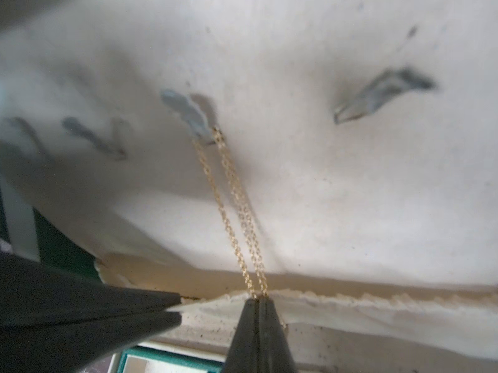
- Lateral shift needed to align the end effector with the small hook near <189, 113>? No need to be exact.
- From here, 2 centimeters left.
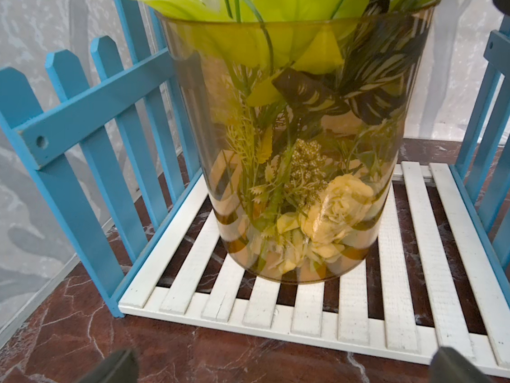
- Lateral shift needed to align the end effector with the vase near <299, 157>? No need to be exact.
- From here, 1 centimeter right.
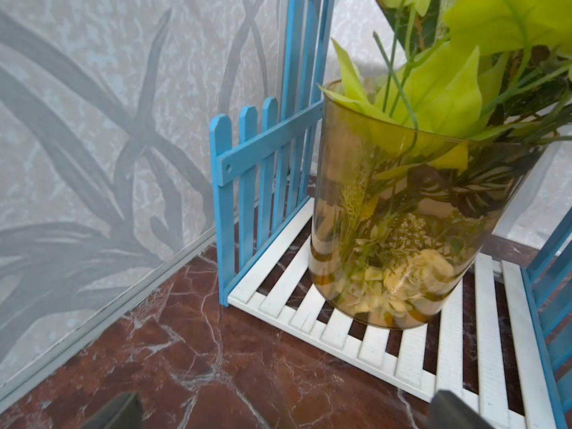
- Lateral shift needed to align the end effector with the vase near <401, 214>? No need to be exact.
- From here, 8 centimeters right.
